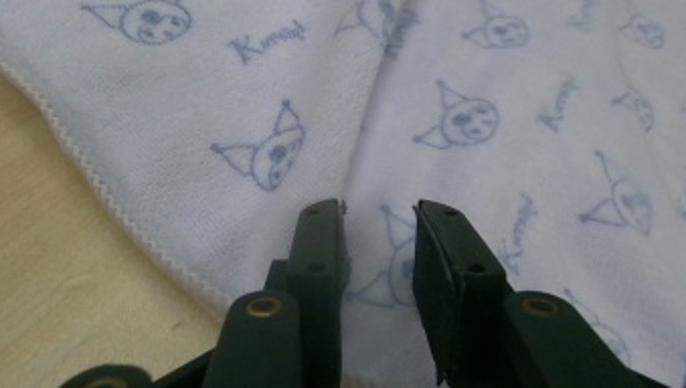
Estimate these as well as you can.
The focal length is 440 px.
Can you tell how far pixel 363,376 is from the camera, in mm? -> roughly 89 mm
What is the distance between the camera and pixel 504,69, in mm? -> roughly 167 mm
Straight-line distance, pixel 83,247 to pixel 324,235, in mm? -> roughly 62 mm
What distance is pixel 83,247 from the camera at, in mm? -> roughly 103 mm
Pixel 363,136 vs pixel 114,287: is the first one nearer the camera? -> no
Find the depth of pixel 324,235. I need it in mm. -> roughly 84 mm
